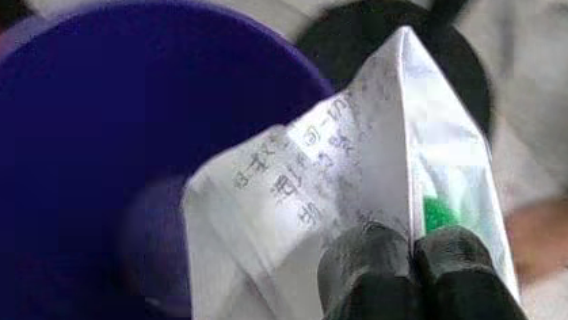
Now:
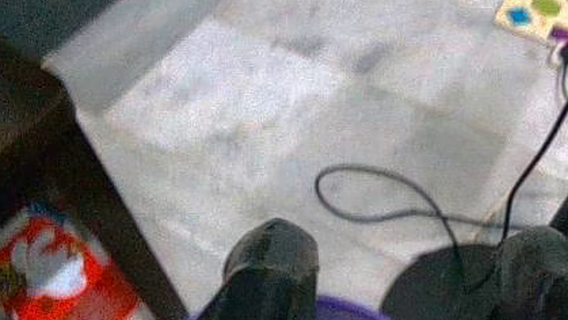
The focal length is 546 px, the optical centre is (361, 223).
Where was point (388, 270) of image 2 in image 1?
[295, 24]
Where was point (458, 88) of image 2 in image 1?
out of view
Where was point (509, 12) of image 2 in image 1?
out of view
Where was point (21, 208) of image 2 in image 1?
out of view
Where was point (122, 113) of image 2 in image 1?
out of view
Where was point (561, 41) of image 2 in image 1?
out of view
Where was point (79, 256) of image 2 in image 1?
out of view
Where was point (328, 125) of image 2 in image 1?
out of view
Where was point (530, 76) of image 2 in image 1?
out of view
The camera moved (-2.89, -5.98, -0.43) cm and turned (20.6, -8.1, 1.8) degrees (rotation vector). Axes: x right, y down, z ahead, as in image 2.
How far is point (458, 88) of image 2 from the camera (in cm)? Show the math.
Match in image 1: out of view, so can't triangulate
Depth ≈ 96.0 cm
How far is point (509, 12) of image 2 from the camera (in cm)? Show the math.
Match in image 1: out of view, so can't triangulate
Depth ≈ 106.2 cm
